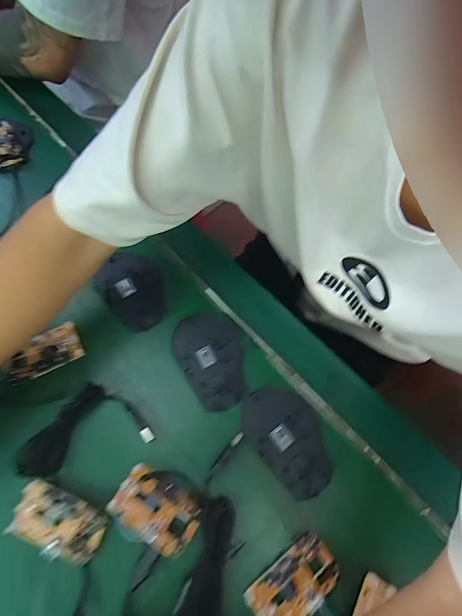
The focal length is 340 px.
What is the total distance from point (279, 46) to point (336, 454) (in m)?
0.36

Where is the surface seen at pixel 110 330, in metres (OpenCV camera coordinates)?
(-0.144, 0.026, 0.398)

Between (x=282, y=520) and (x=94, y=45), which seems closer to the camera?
(x=282, y=520)

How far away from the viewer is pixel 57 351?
1.221 feet

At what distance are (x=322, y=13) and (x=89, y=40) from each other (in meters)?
0.49

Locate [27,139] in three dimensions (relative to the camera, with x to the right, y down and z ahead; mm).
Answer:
(-312, -258, 495)

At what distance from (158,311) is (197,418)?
131 millimetres

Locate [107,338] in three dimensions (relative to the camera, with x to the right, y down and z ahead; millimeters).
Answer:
(-145, 35, 393)

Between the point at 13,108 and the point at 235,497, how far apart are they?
654mm

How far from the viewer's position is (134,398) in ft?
1.20

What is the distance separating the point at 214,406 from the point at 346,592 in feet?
0.65

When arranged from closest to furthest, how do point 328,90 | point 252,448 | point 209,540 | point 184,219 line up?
point 328,90
point 184,219
point 209,540
point 252,448

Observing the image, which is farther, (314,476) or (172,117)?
(314,476)

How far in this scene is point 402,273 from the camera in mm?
283

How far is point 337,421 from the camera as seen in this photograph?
0.37m

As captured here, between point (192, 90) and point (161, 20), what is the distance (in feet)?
1.98

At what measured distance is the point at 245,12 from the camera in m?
0.18

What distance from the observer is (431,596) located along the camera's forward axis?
23.3 cm

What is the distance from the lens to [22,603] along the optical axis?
298 millimetres

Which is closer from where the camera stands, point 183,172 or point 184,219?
point 183,172

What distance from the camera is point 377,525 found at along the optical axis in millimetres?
342

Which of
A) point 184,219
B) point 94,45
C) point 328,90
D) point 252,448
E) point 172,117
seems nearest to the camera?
point 328,90

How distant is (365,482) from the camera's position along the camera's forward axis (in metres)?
0.35
